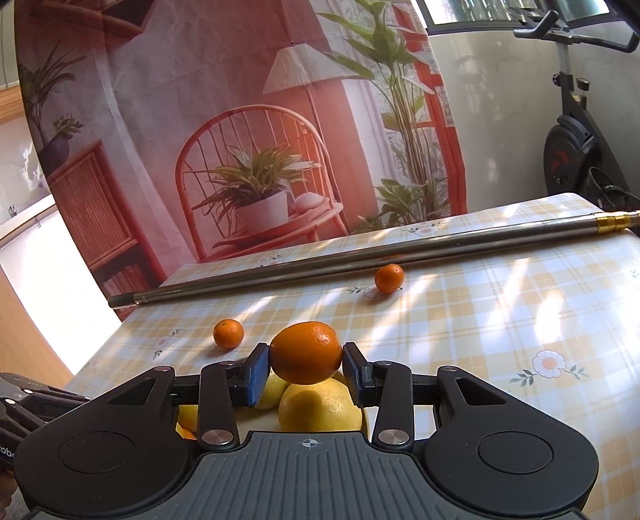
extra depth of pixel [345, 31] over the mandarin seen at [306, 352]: 495 millimeters
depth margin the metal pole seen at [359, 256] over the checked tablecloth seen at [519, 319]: 163 millimeters
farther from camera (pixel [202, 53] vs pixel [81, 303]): Pixel [81, 303]
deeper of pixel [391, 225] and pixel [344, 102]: Pixel [391, 225]
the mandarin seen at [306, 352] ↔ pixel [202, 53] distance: 784 millimeters
